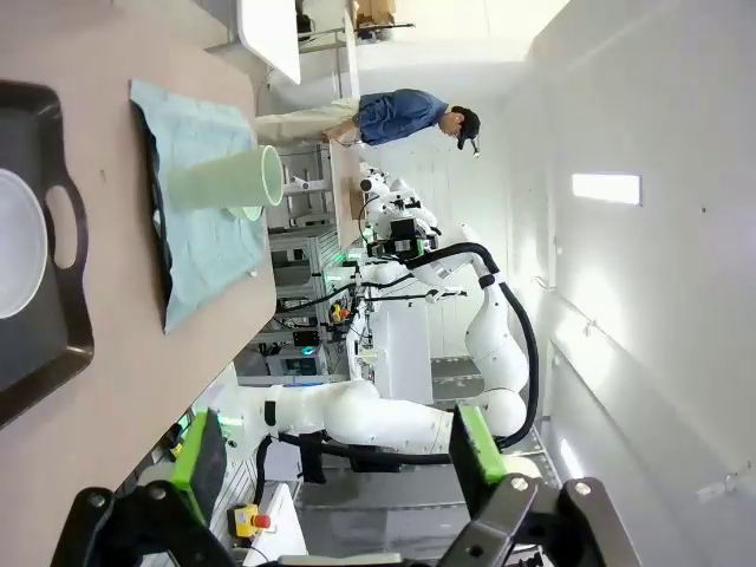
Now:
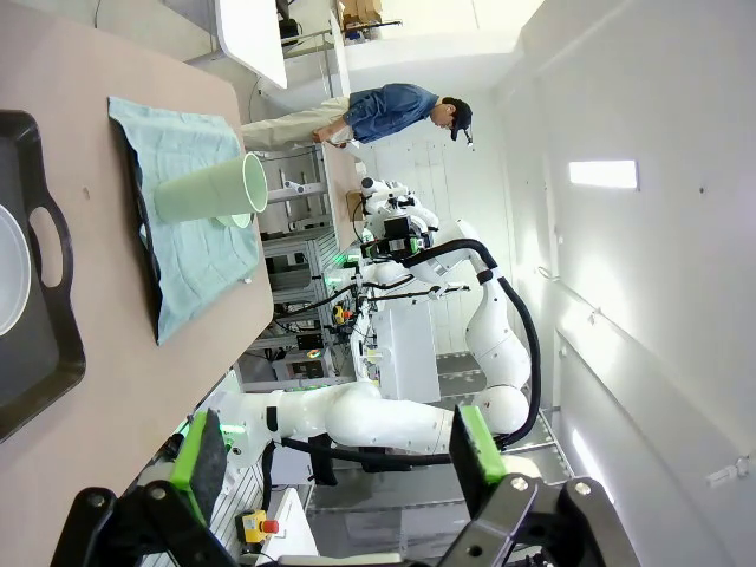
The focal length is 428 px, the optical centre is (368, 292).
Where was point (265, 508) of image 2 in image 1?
[257, 502]
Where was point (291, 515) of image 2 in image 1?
[282, 511]
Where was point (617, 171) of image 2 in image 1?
[620, 186]
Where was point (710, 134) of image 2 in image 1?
[716, 154]
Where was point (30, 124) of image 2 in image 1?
[53, 101]
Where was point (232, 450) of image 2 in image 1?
[228, 443]
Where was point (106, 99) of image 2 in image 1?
[129, 82]
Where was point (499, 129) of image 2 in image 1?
[504, 137]
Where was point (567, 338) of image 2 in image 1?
[560, 348]
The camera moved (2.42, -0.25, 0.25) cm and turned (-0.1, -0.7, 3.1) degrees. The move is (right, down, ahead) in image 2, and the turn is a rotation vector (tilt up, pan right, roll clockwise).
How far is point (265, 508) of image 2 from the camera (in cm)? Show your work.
Match in image 1: (257, 502)
Lens distortion: too large to triangulate
Depth by eye ~ 106.4 cm
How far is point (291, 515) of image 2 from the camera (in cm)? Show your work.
Match in image 1: (282, 511)
Lens distortion: too large to triangulate
Depth by eye ~ 115.8 cm
